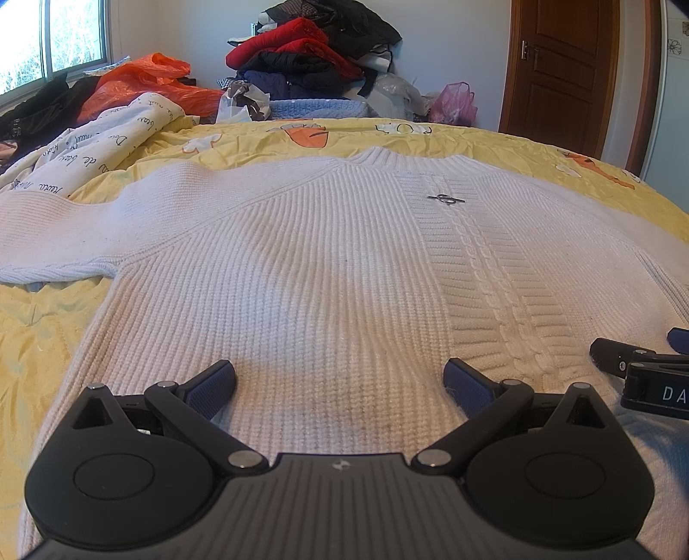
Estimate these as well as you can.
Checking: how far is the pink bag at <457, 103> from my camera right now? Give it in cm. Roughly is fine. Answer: about 160 cm
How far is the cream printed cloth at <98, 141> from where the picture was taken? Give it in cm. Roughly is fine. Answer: about 35 cm
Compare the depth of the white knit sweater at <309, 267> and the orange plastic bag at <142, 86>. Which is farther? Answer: the orange plastic bag
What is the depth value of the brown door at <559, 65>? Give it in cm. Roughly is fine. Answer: about 143 cm
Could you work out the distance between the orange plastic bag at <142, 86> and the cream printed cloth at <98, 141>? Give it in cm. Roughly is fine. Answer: about 42 cm
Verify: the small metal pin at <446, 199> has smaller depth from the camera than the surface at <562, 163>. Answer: yes
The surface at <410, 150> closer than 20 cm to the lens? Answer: no
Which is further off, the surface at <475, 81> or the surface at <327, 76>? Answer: the surface at <475, 81>
